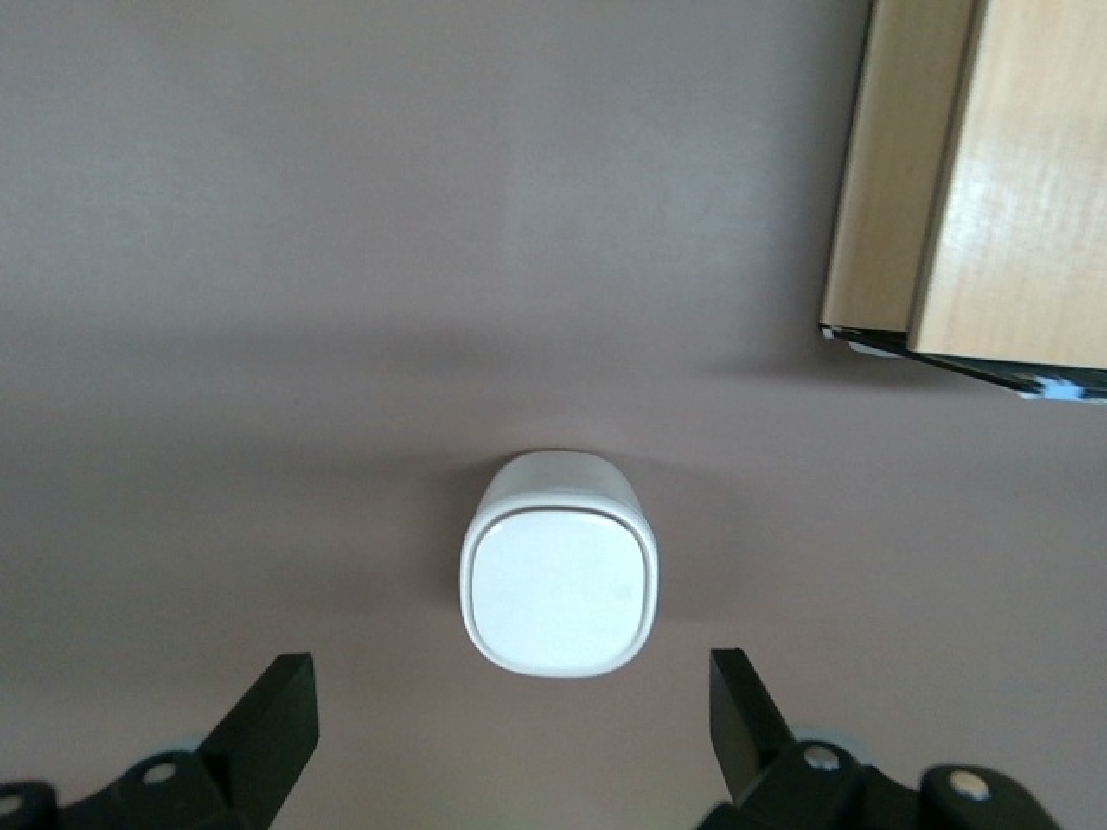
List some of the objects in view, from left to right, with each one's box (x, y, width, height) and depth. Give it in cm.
white plastic container: [460, 451, 197, 227]; 44.0 cm
light wooden box: [822, 0, 285, 368]; 36.2 cm

